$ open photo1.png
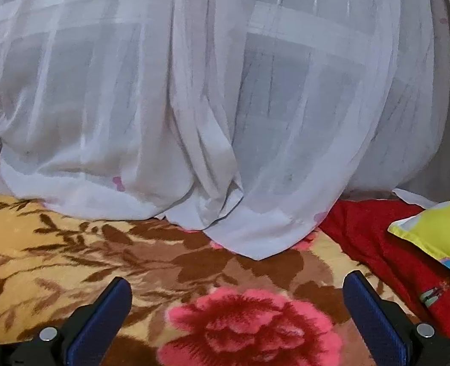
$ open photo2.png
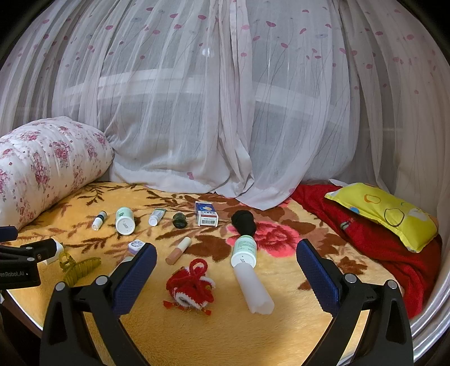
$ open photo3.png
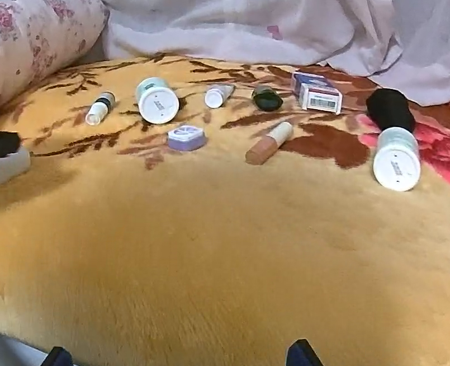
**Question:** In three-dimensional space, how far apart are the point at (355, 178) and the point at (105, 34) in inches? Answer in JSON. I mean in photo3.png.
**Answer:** {"answer_in": 27.8}

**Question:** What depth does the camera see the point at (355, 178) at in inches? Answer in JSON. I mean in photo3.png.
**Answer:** {"answer_in": 12.2}

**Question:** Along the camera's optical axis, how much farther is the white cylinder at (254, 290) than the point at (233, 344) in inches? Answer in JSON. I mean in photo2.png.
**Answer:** {"answer_in": 2.5}

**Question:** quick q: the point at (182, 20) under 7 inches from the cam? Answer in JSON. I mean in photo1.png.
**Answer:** {"answer": false}

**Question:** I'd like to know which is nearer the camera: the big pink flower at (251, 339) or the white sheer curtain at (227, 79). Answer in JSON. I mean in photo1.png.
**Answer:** {"answer": "big pink flower"}

